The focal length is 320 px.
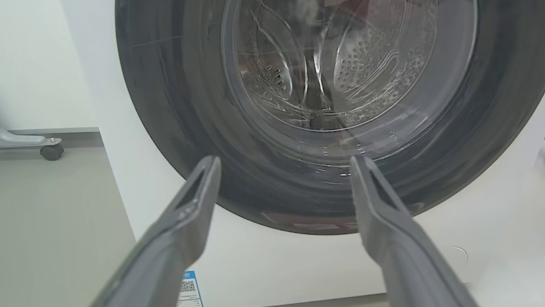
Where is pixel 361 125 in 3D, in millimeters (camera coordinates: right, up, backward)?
(124, 39, -448)

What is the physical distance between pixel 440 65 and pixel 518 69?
0.088 metres

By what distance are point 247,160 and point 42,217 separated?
29.66 inches

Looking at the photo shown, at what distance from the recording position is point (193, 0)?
1.022 ft

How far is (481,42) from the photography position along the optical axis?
377 millimetres

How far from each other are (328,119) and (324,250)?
0.220m

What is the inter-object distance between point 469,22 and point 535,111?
15.9cm

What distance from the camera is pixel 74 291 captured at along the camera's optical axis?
664 mm

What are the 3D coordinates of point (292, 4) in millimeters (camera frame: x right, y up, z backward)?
(23, 169, -364)

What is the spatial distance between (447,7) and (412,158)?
0.193 metres

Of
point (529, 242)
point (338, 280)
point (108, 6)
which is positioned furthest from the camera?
point (529, 242)

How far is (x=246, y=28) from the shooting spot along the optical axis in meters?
0.361

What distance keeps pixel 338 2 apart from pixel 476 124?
9.55 inches

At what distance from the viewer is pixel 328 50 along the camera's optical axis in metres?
0.401

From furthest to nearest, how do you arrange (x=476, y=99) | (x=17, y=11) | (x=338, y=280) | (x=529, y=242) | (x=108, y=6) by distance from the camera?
(x=17, y=11) > (x=529, y=242) > (x=338, y=280) > (x=476, y=99) > (x=108, y=6)

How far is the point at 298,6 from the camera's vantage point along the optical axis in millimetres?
367

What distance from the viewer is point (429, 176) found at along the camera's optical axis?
442mm

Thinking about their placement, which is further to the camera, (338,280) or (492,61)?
(338,280)

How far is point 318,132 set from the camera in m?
0.437

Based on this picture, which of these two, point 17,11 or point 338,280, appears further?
point 17,11

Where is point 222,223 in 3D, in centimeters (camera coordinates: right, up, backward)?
(-7.1, -10.1, -46.6)

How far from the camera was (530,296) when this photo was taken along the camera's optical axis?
2.057ft

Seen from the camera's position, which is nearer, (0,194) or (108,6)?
(108,6)
